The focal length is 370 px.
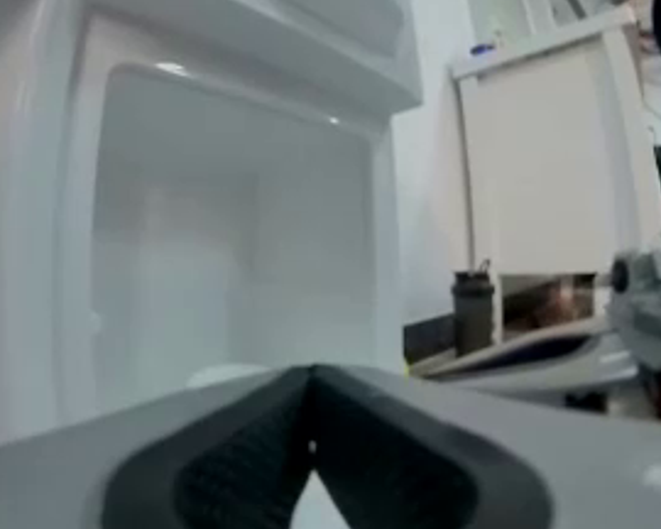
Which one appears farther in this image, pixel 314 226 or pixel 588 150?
pixel 588 150

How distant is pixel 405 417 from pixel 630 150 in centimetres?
94.0

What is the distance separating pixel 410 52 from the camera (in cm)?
27.4

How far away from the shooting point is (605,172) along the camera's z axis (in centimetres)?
73.7

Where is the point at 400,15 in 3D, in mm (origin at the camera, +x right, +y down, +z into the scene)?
(56, -182, 234)

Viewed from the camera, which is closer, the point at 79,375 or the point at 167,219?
the point at 79,375

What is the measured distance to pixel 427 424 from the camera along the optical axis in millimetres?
74

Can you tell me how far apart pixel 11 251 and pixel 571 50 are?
1095 millimetres

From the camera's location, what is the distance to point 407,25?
273 mm

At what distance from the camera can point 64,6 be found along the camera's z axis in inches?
4.16

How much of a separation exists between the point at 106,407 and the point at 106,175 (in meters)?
0.202

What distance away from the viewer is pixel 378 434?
0.265 feet

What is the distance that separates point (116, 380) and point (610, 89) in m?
1.065

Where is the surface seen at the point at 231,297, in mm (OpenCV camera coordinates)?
(-102, 36, 378)

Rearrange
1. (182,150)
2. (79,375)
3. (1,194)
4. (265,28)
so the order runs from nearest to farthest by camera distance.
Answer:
(1,194) < (79,375) < (265,28) < (182,150)

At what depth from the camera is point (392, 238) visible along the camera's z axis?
323mm

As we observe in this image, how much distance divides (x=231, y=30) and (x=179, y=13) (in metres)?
0.033

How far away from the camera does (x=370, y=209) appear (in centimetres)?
30.9

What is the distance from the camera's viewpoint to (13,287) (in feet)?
0.350

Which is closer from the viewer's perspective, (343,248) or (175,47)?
(175,47)

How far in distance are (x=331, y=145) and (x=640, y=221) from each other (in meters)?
0.779

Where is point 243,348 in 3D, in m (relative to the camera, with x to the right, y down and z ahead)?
(-0.091, 0.092, 0.390)

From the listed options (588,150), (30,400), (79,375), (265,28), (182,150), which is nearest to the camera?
(30,400)
